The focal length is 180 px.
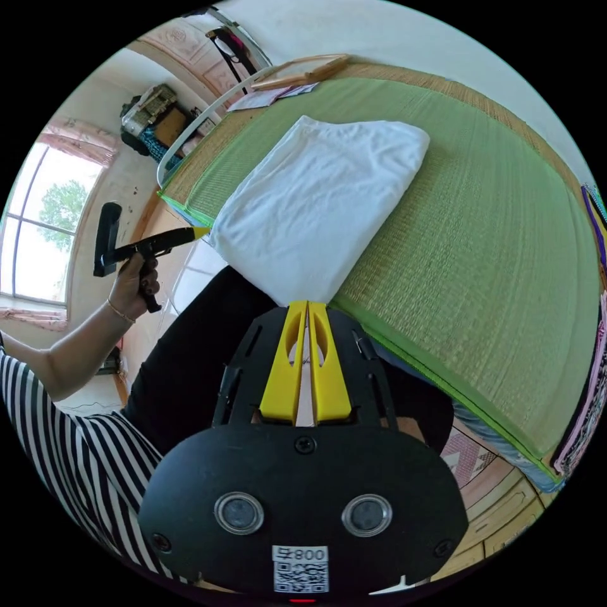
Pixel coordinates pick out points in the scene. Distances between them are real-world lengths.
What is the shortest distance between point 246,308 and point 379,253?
0.299m

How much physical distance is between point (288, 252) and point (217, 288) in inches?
7.78

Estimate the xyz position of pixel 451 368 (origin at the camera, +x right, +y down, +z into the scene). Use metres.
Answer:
(0.256, 0.107, 0.242)

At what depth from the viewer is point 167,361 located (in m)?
0.311

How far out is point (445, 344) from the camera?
25.2 cm

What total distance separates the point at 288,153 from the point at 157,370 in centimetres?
64.3

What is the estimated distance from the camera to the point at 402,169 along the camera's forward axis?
0.958 ft

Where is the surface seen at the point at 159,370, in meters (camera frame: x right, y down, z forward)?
(-0.327, 0.137, 0.297)

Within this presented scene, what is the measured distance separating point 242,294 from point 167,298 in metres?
1.798

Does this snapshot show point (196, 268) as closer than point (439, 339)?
No

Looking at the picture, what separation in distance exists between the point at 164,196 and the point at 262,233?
0.790 m

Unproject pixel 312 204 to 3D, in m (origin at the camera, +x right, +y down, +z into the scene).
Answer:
(0.010, -0.224, 0.346)

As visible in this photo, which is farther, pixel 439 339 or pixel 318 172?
pixel 318 172

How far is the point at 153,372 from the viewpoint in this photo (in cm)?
29.3

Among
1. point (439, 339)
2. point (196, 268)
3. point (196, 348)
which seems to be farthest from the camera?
point (196, 268)

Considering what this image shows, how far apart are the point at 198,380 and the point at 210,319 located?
13.4 cm

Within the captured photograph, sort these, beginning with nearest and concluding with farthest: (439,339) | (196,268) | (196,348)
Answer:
(439,339), (196,348), (196,268)

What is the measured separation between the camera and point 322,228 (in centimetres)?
33.1

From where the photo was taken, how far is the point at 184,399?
0.287 meters

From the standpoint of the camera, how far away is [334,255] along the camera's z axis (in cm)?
31.6

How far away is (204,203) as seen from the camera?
48.3 cm

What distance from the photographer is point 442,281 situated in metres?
0.268
